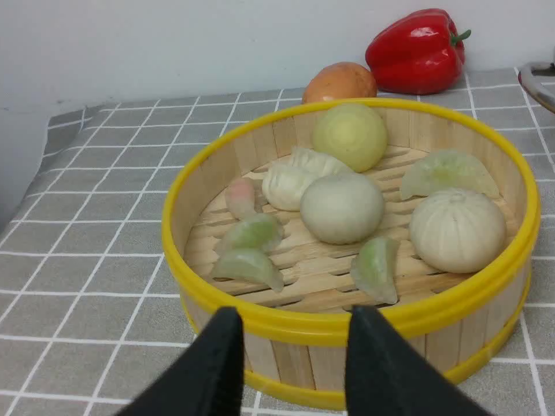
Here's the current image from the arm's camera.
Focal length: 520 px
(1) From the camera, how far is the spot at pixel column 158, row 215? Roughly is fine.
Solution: Approximately 17 in.
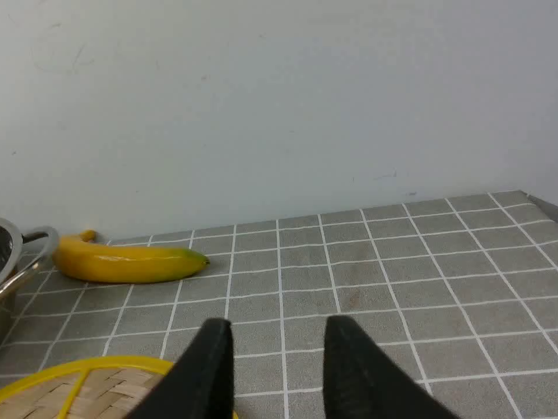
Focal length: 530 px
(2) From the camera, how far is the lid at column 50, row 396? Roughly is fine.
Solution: Approximately 14 in.
